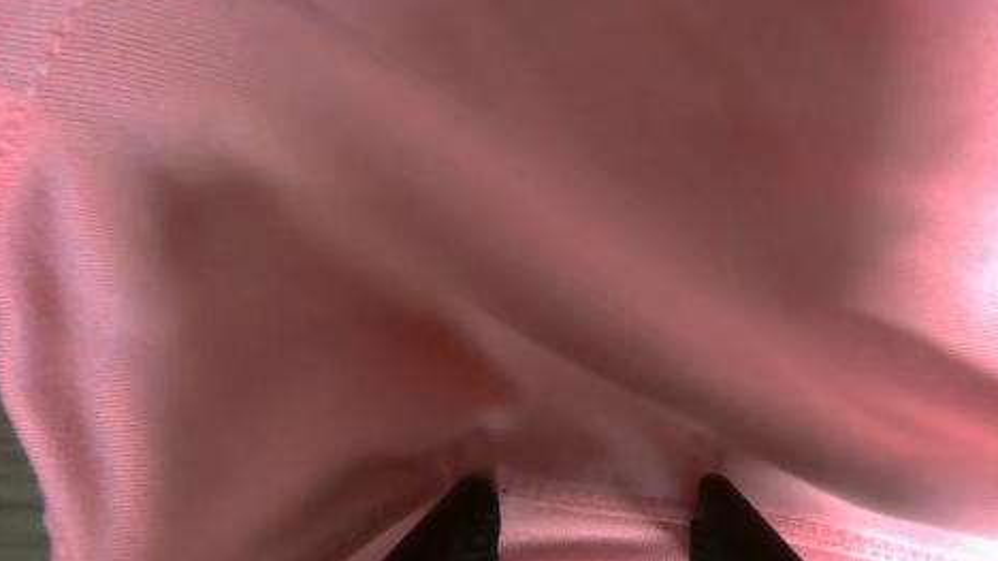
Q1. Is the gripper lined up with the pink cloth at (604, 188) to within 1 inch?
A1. Nope.

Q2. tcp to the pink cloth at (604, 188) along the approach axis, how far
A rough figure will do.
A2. 0.01 metres.

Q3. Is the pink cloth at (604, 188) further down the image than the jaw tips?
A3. Nope.

